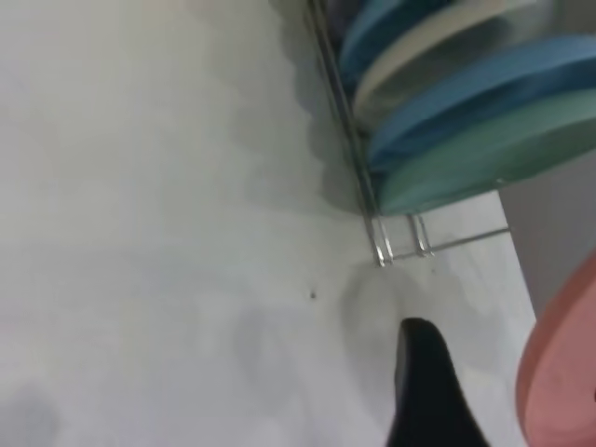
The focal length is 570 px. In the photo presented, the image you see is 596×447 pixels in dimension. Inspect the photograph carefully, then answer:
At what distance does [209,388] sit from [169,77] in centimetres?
16.1

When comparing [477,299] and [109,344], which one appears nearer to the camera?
[109,344]

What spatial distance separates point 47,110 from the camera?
0.237 metres

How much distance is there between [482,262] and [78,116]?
0.516 meters

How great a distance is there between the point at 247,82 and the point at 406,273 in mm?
214

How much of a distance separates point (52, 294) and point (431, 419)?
17.5cm

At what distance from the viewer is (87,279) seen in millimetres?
233

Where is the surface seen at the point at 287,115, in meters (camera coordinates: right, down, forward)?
(-0.012, -0.079, 0.390)

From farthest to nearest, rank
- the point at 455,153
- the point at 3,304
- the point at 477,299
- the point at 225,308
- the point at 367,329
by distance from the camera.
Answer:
1. the point at 477,299
2. the point at 367,329
3. the point at 455,153
4. the point at 225,308
5. the point at 3,304

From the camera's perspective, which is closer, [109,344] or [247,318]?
[109,344]

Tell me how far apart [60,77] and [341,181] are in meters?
0.226

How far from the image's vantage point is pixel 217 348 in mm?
281

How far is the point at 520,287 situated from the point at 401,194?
43.6cm

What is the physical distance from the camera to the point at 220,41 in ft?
1.143

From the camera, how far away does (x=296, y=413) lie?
317mm

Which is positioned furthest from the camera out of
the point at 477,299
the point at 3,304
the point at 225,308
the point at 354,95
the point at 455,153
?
the point at 477,299

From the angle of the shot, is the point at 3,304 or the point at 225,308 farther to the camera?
the point at 225,308

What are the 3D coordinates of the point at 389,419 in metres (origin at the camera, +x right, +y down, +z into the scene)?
(0.059, 0.131, 0.397)

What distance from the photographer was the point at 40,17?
0.247 metres

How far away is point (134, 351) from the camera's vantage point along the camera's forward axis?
24.2 centimetres

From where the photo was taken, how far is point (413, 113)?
0.344 m

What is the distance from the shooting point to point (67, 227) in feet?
0.759

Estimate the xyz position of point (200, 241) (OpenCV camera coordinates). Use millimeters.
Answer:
(-53, 6, 290)
